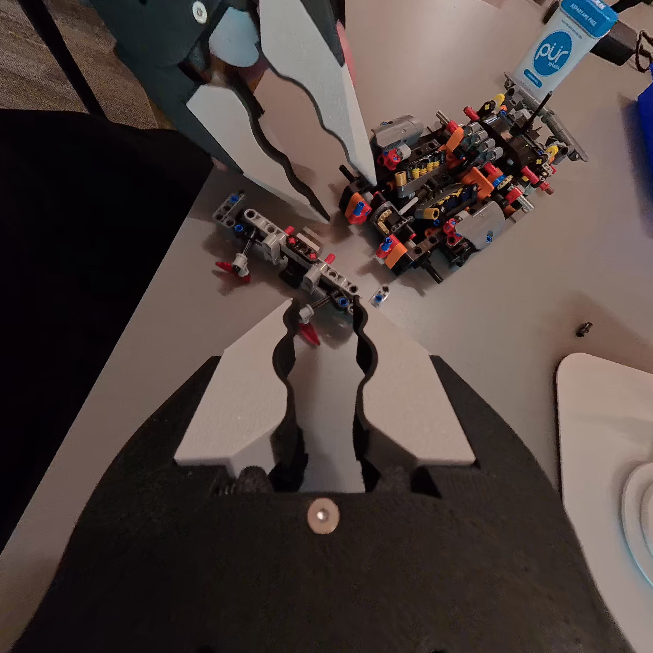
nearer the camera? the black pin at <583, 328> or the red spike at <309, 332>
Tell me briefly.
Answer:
Looks like the red spike.
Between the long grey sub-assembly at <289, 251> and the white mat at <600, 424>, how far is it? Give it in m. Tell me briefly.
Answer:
roughly 0.263 meters
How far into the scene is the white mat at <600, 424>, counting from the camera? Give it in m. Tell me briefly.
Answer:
That's 0.207 meters.
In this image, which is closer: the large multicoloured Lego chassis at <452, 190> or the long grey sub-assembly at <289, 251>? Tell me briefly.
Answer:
the long grey sub-assembly
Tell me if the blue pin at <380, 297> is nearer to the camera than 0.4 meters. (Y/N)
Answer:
Y.
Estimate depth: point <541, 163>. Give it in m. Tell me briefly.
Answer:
0.228 meters from the camera.
